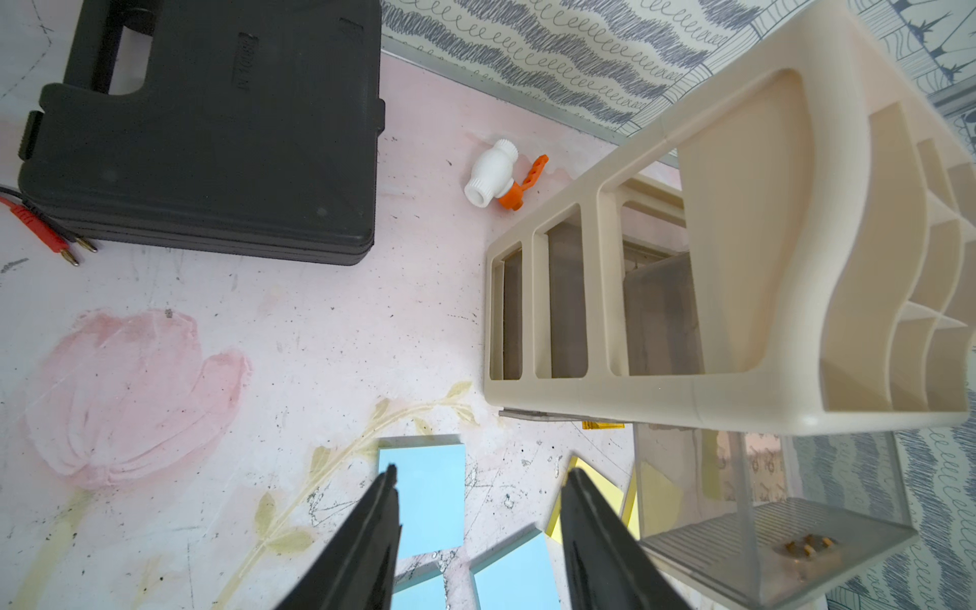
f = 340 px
Ranking the black case at 229,159 and the white valve at 489,183 by depth, the farther comes out as the white valve.
The white valve at 489,183 measures 1.8 inches across.
The longest visible dimension of the white valve at 489,183 is 2.9 inches.
